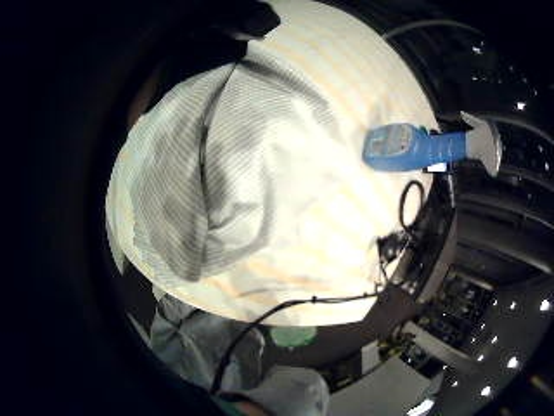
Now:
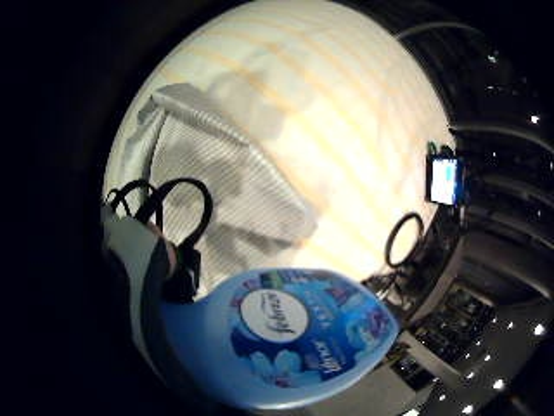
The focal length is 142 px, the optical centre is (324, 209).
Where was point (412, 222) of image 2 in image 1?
[416, 189]
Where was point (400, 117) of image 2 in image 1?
[399, 106]
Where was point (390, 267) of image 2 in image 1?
[403, 228]
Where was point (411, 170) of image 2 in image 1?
hidden
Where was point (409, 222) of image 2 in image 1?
[413, 188]
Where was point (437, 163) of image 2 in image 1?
hidden
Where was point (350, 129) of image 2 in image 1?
[370, 110]
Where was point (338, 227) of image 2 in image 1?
[367, 180]
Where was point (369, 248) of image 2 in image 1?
[388, 204]
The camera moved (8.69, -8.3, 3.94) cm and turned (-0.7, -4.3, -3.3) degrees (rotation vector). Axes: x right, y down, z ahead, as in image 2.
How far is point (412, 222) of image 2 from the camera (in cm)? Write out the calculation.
Same point in image 1: (416, 189)
Lens distortion: too large to triangulate
Estimated depth ≈ 31.7 cm
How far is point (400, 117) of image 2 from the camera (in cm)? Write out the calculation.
Same point in image 1: (399, 106)
Lens distortion: too large to triangulate
Estimated depth ≈ 23.4 cm
